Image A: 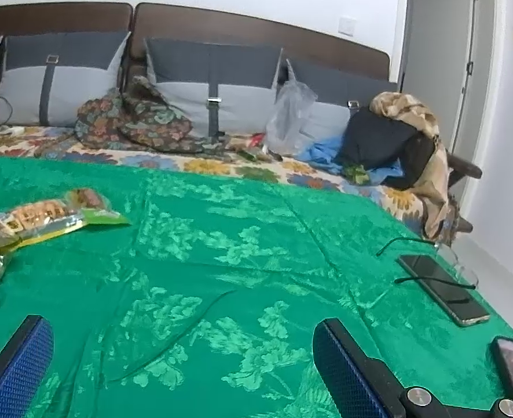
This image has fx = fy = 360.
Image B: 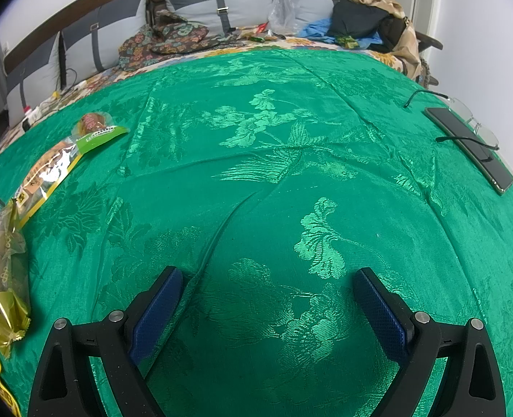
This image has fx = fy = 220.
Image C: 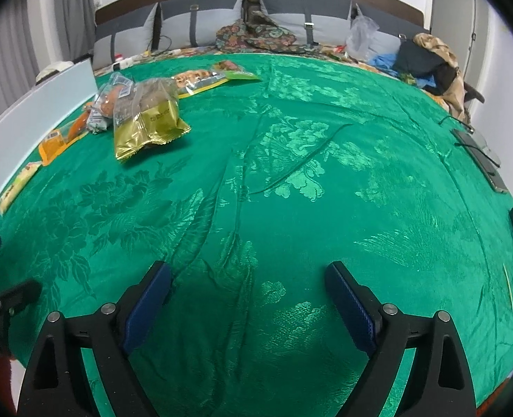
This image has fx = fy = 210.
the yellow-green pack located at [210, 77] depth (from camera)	0.9ft
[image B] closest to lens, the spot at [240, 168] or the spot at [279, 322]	the spot at [279, 322]
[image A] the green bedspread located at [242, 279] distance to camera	1.2ft
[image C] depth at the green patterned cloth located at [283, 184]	0.5ft
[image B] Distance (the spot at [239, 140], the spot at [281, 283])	0.4ft
